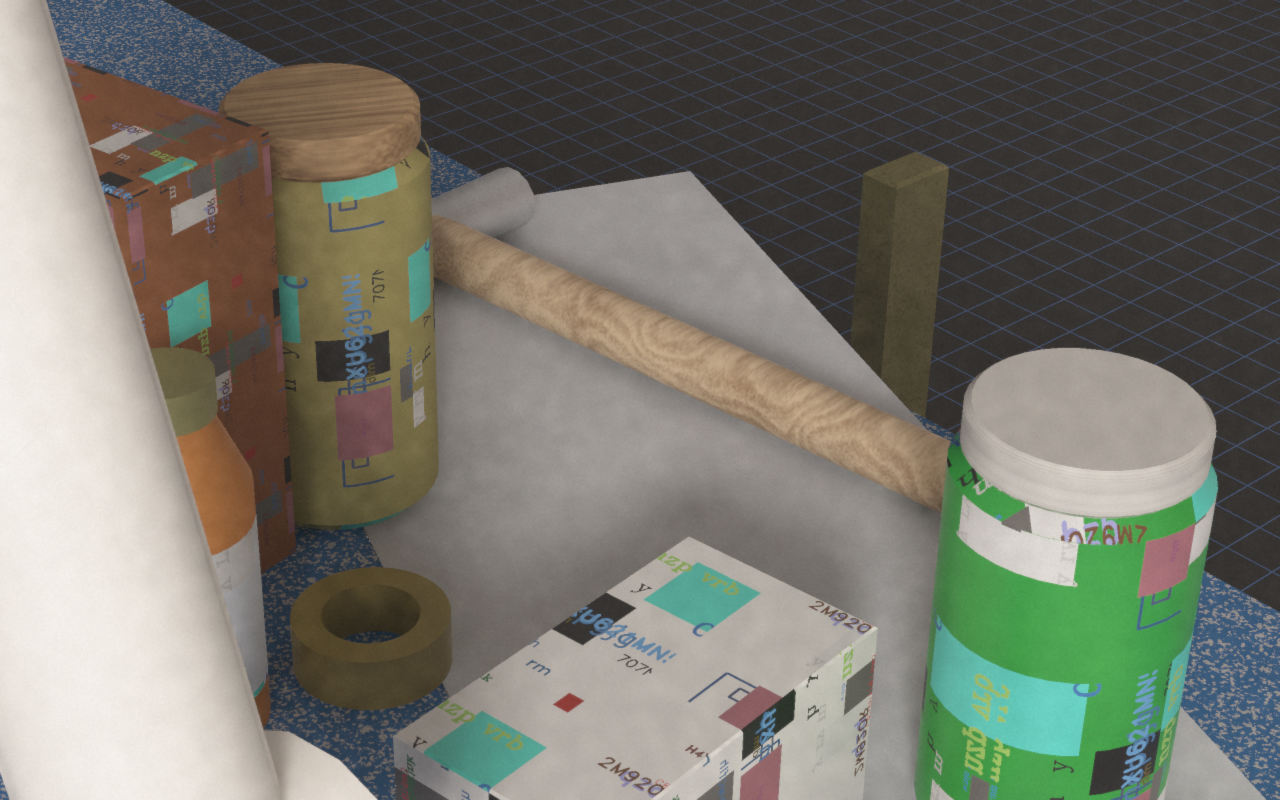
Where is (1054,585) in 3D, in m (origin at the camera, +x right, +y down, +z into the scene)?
(0.111, 0.050, 0.642)

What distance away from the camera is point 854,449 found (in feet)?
2.851

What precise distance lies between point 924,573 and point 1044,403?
0.612 feet

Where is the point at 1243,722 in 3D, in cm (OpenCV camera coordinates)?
(19.3, 10.3, 76.6)

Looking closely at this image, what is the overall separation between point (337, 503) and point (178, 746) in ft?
1.326

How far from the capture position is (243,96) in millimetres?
796

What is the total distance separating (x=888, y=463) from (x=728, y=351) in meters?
0.085

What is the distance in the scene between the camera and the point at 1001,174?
3187 mm

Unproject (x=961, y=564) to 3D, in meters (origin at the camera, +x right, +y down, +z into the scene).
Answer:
(0.089, 0.045, 0.661)

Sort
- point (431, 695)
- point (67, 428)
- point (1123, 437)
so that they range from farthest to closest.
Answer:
point (431, 695) → point (1123, 437) → point (67, 428)

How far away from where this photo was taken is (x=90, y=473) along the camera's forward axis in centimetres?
41.2

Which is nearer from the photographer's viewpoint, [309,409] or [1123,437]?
[1123,437]

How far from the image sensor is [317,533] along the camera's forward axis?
0.847m

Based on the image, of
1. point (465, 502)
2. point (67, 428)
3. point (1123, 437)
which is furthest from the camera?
point (465, 502)

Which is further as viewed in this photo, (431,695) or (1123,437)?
(431,695)

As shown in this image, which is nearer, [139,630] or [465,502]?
[139,630]

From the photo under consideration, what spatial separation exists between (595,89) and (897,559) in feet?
8.565

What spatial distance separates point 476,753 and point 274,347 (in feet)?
0.662

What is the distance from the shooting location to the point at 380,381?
2.676 feet

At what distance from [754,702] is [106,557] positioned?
0.280 meters

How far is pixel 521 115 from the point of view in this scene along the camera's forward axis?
3.317 meters

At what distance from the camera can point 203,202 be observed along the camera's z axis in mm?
739

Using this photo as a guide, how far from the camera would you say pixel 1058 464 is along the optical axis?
2.063ft
